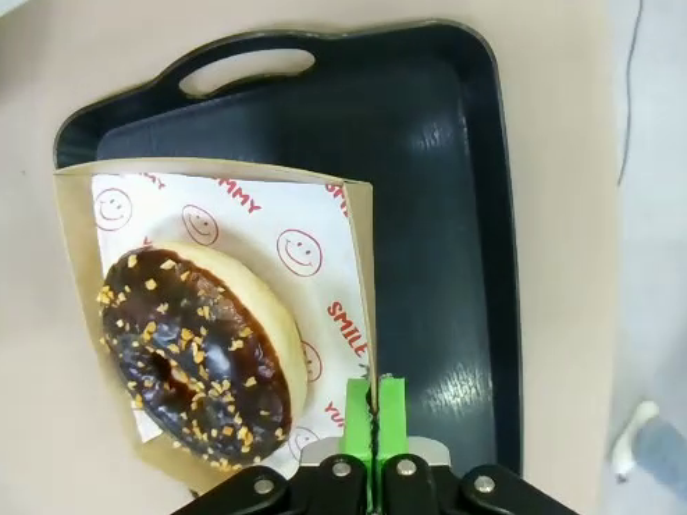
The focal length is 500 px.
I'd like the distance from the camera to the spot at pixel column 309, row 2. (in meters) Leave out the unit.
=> 0.280
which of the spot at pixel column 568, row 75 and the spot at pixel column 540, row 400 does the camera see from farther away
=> spot at pixel column 540, row 400
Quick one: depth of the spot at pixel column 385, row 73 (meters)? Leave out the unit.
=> 0.289
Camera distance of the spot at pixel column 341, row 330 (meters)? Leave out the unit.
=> 0.158
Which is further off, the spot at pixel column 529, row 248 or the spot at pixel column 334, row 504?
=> spot at pixel column 529, row 248
